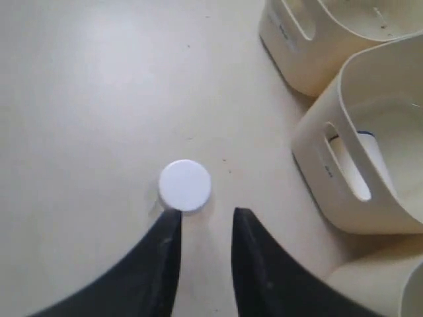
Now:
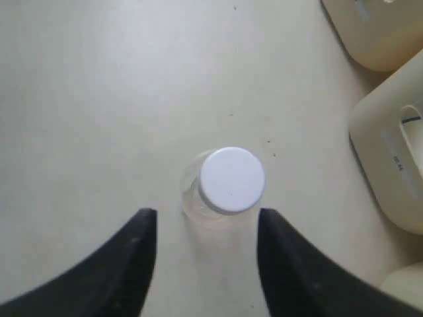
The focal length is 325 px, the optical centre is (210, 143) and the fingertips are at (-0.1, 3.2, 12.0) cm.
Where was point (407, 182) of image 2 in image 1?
[337, 187]
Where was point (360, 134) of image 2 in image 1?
[299, 150]
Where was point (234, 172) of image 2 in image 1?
[186, 180]
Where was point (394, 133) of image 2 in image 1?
[323, 147]
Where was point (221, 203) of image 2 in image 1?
[177, 206]
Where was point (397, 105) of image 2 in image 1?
[321, 122]
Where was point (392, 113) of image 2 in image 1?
[319, 130]
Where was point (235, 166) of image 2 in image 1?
[187, 175]
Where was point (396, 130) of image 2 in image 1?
[324, 144]
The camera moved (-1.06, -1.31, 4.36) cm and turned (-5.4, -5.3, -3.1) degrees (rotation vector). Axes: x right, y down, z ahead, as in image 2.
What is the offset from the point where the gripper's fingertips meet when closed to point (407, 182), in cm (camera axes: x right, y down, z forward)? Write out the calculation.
Match in image 1: (337, 187)
Lens distortion: small
Corrected for the turn = (337, 187) rotated by (5.4, 5.3, 3.1) degrees = (370, 165)
Shift in x = 370 - 407 = -37 px
Pixels from centre = 370 - 210 = 160 px
Depth = (focal length * move right - pixels from centre * move ahead) / shift = (325 * (-1.06) - 160 * 4.36) / (-37) = (-344.5 - 697.6) / (-37) = -1042.1 / (-37) = 28.2 cm
Right of the camera: about 16.9 cm
Down from the camera: about 3.3 cm
Offset = (right, down, depth) - fingertips = (16.9, 3.3, 28.2) - (-0.1, 3.2, 12.0) = (17.0, 0.1, 16.2) cm
Is that point where the fingertips would close? no
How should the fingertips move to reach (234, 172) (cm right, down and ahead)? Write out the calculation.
Match in image 1: (186, 180)
Lens distortion: small
Corrected for the turn = (186, 180) rotated by (5.4, 5.3, 3.1) degrees = (215, 149)
Shift in y = 149 - 172 = -23 px
Pixels from centre = 149 - 143 = 6 px
Depth = (focal length * move down - pixels from centre * move ahead) / shift = (325 * (-1.31) - 6 * 4.36) / (-23) = (-425.75 - 26.16) / (-23) = -451.91 / (-23) = 19.6 cm
Right of the camera = (x - centre x) * depth / focal length = (234 - 210) * 19.6 / 325 = 1.4 cm
Down from the camera = (y - centre y) * depth / focal length = (172 - 143) * 19.6 / 325 = 1.7 cm
Offset = (right, down, depth) - fingertips = (1.4, 1.7, 19.6) - (-0.1, 3.2, 12.0) = (1.5, -1.5, 7.6) cm
Is that point where the fingertips would close? no
